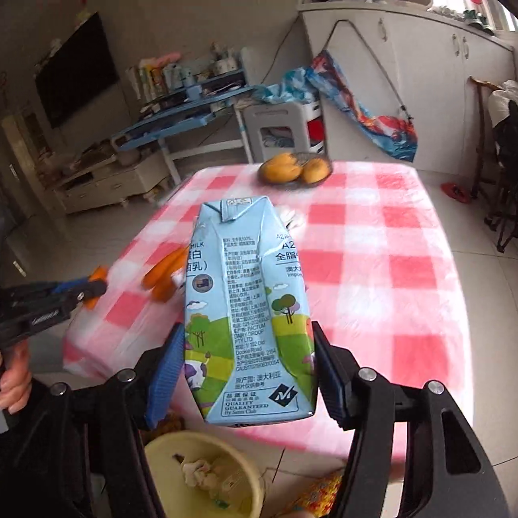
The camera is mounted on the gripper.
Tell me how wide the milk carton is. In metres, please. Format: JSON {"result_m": 0.059}
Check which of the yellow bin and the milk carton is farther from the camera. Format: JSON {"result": "yellow bin"}
